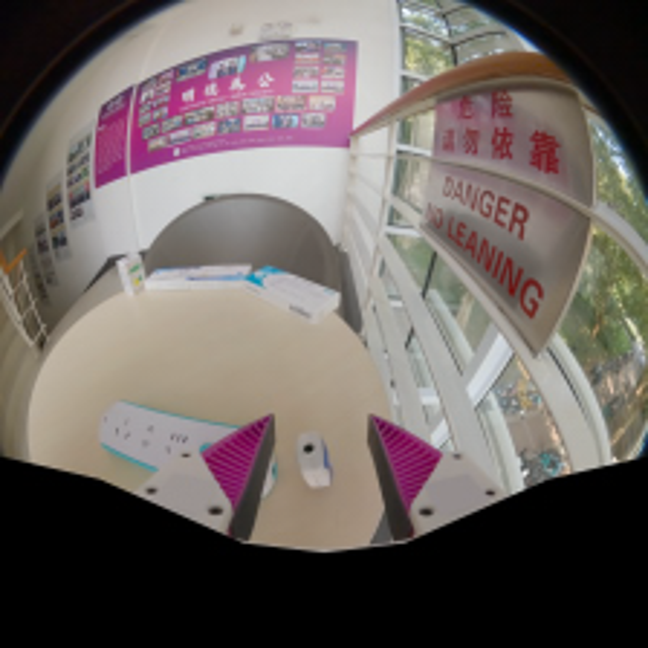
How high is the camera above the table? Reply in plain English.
It's 22.6 cm up.

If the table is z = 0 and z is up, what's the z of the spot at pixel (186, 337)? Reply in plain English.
It's 0.0 cm up.

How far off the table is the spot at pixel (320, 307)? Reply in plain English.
It's 1.9 cm up.

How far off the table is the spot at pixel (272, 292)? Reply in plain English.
Its height is 1.8 cm.

